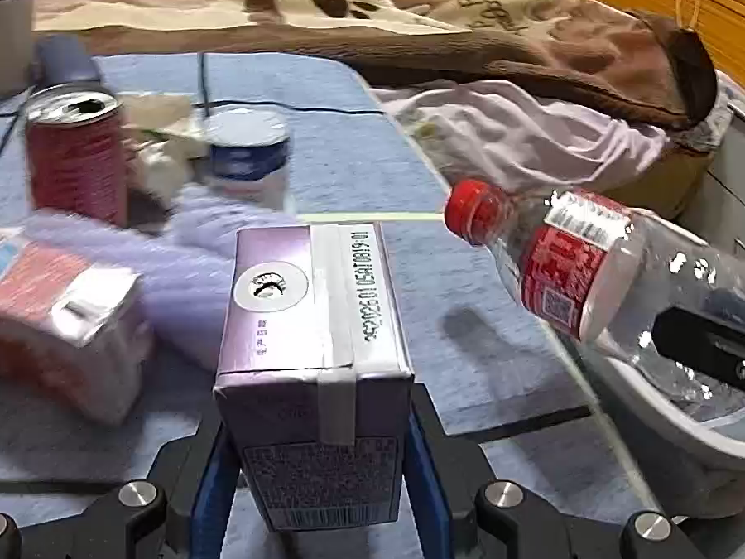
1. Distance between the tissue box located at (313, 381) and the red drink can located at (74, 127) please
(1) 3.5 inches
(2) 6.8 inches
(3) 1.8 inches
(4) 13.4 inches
2
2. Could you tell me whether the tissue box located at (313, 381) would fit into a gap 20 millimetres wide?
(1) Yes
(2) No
2
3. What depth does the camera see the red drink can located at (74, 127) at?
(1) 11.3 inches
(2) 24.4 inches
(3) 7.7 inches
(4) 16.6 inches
3
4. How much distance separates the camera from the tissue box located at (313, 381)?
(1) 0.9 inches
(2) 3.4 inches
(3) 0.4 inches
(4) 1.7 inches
2
